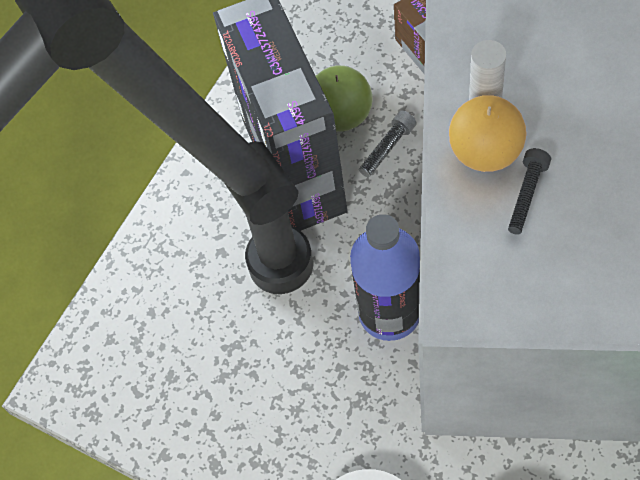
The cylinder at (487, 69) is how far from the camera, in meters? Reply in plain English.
Roughly 0.95 metres from the viewpoint.
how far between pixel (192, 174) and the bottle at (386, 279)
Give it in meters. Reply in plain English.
My estimate is 0.33 metres.
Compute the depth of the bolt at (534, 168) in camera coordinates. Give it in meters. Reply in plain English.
That's 0.97 metres.
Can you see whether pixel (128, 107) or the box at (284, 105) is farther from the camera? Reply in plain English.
Pixel (128, 107), by depth.
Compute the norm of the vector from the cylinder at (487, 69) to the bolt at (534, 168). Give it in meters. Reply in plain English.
~0.09 metres
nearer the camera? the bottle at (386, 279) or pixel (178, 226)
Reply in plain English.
Should be the bottle at (386, 279).
